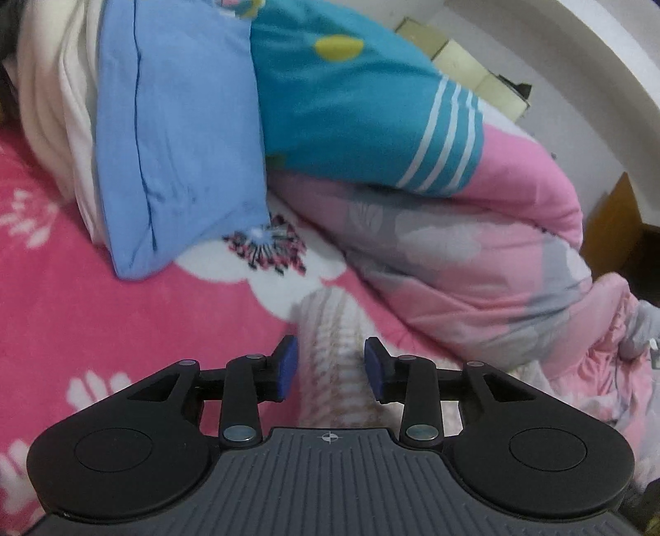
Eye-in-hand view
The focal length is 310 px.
Prompt: Give me the depth of the pink blanket at (x=83, y=289). Tell me briefly.
Response: About 13 centimeters.

Prompt: What's the camera's distance to the spot at pixel (x=444, y=266)? Tell me briefly.
Response: Maybe 37 centimeters.

Prompt: What distance separates the spot at pixel (x=113, y=363) from the camera? Tell me briefly.
Response: Approximately 11 centimeters.

Prompt: Need to know the nearer one: the spot at pixel (x=283, y=242) or the spot at pixel (x=255, y=345). Tell me briefly.
Response: It's the spot at pixel (x=255, y=345).

Prompt: Quick one: the spot at pixel (x=253, y=281) nearer the lens than the spot at pixel (x=259, y=135)? Reply YES or NO.
Response: YES

Prompt: Judge whether the spot at pixel (x=229, y=64) lies more than 14 centimeters away from the camera. Reply YES or NO.
Response: YES

